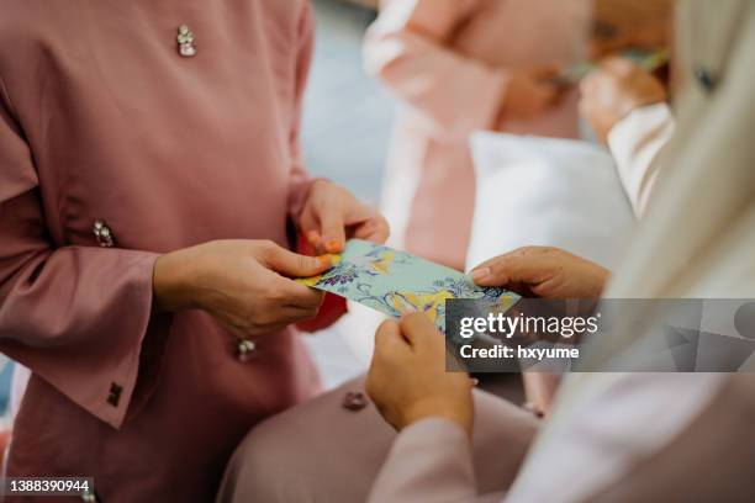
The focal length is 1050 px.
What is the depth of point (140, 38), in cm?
75.8
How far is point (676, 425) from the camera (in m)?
0.522
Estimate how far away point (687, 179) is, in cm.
54.6
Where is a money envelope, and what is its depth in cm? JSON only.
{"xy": [400, 281], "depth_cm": 76.6}
